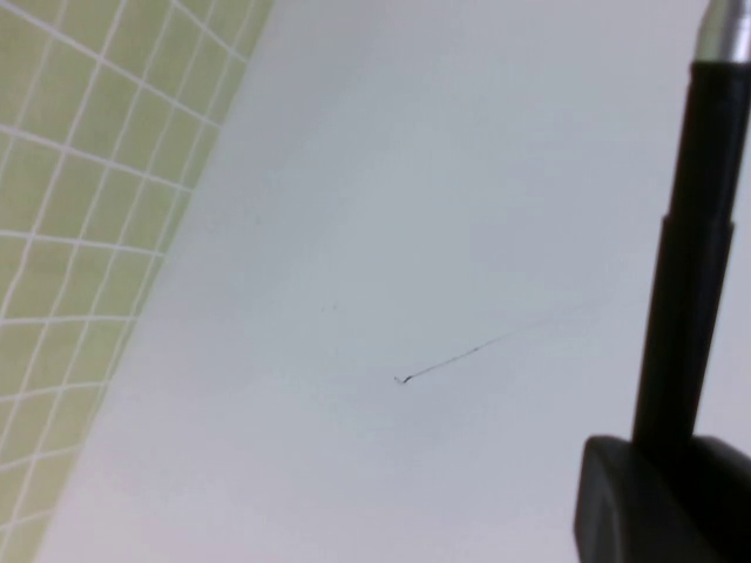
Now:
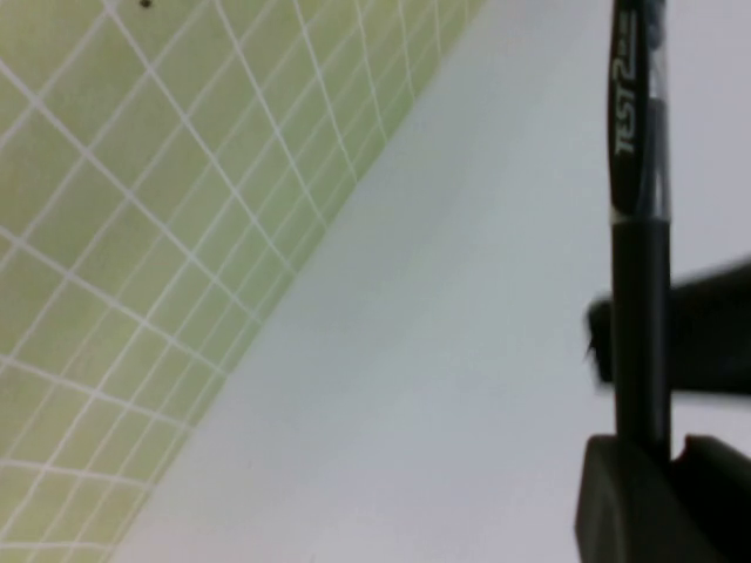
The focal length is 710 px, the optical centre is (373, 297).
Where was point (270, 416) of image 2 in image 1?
[277, 166]
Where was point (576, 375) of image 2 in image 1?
[611, 69]
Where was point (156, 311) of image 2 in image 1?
[117, 45]
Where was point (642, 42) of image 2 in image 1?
moved
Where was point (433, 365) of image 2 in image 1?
[448, 83]
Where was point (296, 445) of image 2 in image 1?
[309, 191]
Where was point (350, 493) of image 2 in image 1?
[373, 232]
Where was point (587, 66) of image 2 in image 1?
out of view
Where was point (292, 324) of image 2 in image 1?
[284, 60]
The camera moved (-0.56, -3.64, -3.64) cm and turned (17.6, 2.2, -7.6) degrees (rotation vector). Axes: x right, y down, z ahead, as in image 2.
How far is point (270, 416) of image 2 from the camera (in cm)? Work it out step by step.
In image 1: (277, 166)
Lens distortion: small
With the camera's turn undone = (277, 166) rotated by (-17.6, -2.2, 7.6) degrees = (254, 372)
Disparity in y = 372 - 416 = -44 px
Pixels from centre = 372 - 297 = 75 px
Depth = (focal length × move down - pixels from centre × move ahead) / disparity = (710 × (-3.64) - 75 × (-3.64)) / (-44) = (-2584.4 - (-273)) / (-44) = -2311.4 / (-44) = 52.5 cm
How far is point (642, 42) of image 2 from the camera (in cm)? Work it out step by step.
In image 1: it moved, so can't triangulate
Depth by eye ≈ 10.7 cm
